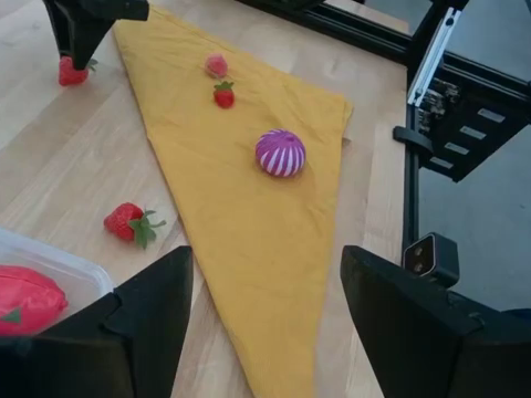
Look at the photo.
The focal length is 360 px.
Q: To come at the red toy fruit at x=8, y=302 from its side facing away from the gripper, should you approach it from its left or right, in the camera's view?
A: left
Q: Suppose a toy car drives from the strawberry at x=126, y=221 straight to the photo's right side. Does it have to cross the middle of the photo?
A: yes
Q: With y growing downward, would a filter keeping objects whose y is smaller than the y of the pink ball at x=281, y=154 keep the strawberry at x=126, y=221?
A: no
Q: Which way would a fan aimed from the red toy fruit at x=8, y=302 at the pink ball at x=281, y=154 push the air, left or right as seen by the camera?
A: right
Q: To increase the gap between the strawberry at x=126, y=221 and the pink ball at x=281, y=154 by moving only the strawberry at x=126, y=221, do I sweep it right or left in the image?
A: left
